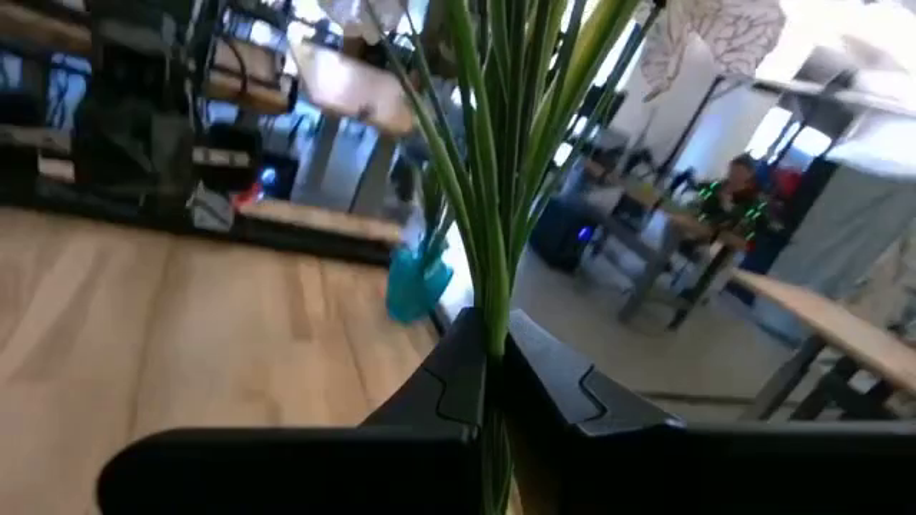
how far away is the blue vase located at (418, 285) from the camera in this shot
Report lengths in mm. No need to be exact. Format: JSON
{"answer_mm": 624}
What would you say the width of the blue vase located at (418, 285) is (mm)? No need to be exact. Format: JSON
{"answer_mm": 74}
